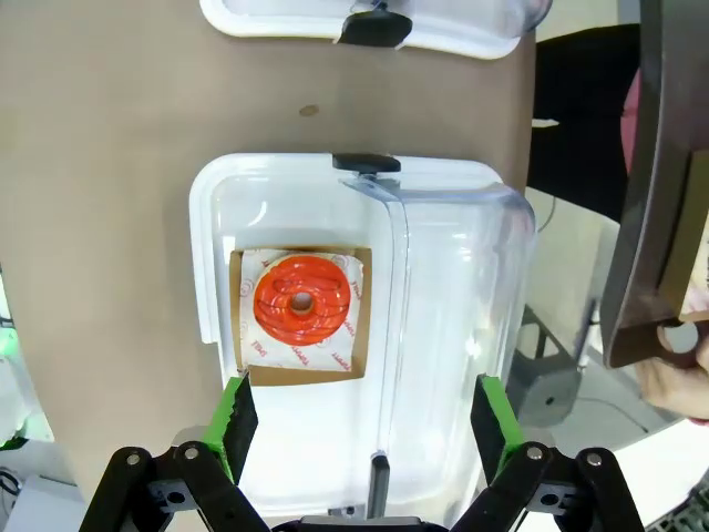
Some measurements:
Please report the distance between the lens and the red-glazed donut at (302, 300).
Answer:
373mm
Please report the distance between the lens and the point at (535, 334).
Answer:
1511mm
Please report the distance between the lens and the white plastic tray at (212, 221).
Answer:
340mm
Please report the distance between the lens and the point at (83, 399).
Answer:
395mm
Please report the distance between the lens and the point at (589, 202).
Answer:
623mm
